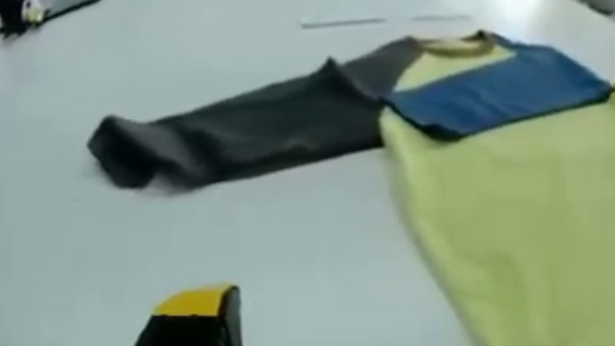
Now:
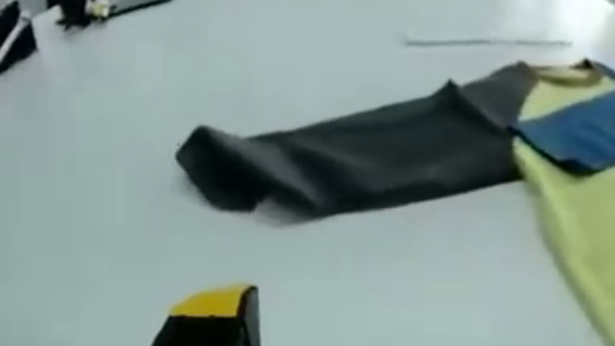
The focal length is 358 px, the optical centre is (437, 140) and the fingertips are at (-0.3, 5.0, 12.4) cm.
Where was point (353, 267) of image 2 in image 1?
[221, 229]
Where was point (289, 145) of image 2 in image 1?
[183, 126]
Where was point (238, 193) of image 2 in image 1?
[136, 172]
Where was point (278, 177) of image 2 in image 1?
[163, 154]
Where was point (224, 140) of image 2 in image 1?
[125, 126]
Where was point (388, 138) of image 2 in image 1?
[270, 114]
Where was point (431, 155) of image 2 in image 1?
[301, 127]
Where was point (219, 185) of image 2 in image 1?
[122, 167]
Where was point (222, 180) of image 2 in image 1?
[124, 162]
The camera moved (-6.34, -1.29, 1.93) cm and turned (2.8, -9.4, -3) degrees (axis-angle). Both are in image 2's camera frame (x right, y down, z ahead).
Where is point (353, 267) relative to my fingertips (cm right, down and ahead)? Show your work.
Match in image 1: (221, 229)
Lens distortion: too large to triangulate
Depth by eye ≈ 20.3 cm
Right of the camera ≈ -5.1 cm
Down from the camera ≈ 7.8 cm
Offset = (right, down, depth) − fingertips = (-5.1, 7.8, 20.3) − (-0.3, 5.0, 12.4) = (-4.8, 2.8, 7.9) cm
Would the fingertips close on that exact spot? no
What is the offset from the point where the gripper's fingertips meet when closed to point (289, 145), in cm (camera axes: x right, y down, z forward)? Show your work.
Match in image 1: (183, 126)
Lens distortion: too large to triangulate
Depth by eye ≈ 27.5 cm
Right of the camera ≈ -12.1 cm
Down from the camera ≈ 0.4 cm
Offset = (right, down, depth) − fingertips = (-12.1, 0.4, 27.5) − (-0.3, 5.0, 12.4) = (-11.8, -4.6, 15.1) cm
Would the fingertips close on that exact spot? no
